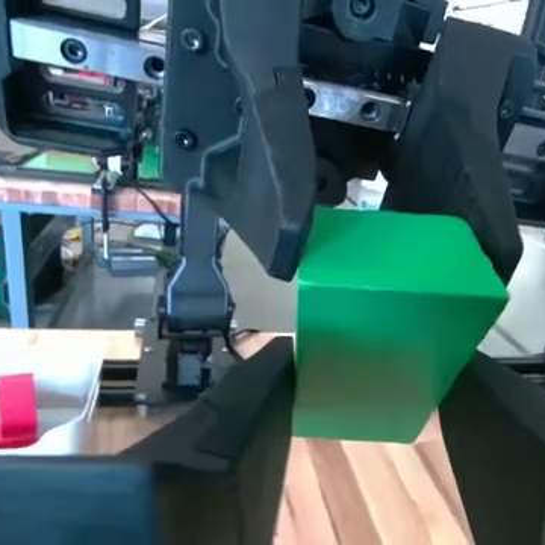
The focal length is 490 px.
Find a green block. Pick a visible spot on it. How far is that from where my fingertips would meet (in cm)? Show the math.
Where the fingertips would meet: at (369, 362), depth ≈ 11.0 cm
Green block: at (403, 295), depth ≈ 7.1 cm
Forward = object depth - fingertip depth = 7.1 - 11.0 = -3.9 cm
Right of the fingertips ≈ 0.1 cm
Down from the fingertips ≈ -1.6 cm
Distance = sqrt(forward^2 + right^2 + down^2) = sqrt((-3.9)^2 + 0.1^2 + (-1.6)^2) = 4.2 cm
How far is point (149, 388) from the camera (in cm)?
59.9
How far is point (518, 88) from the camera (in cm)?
13.5
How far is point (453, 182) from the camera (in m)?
0.102
